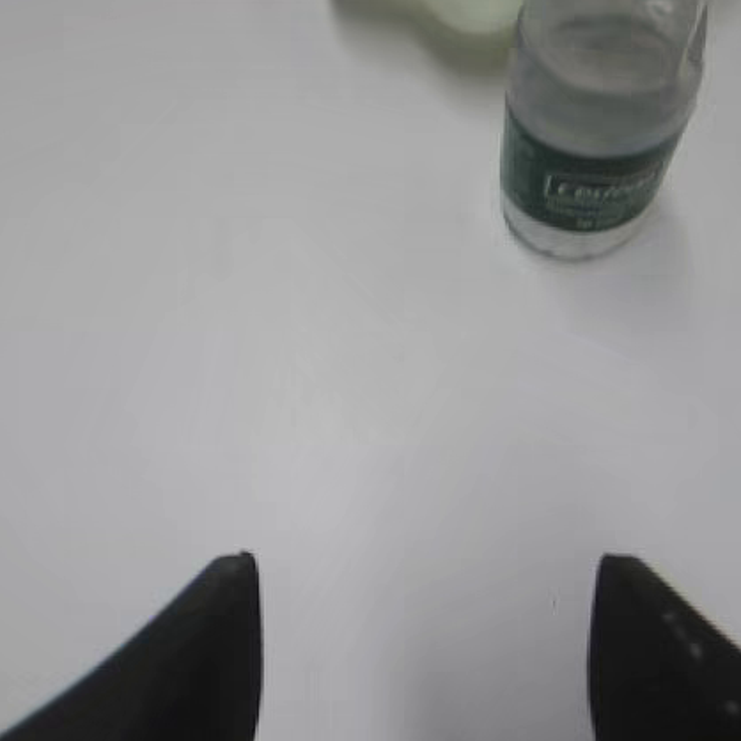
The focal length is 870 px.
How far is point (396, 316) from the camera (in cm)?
35.2
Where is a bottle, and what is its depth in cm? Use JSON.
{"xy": [607, 62], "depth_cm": 25.2}
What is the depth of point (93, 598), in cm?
32.0
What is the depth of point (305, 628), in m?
0.313
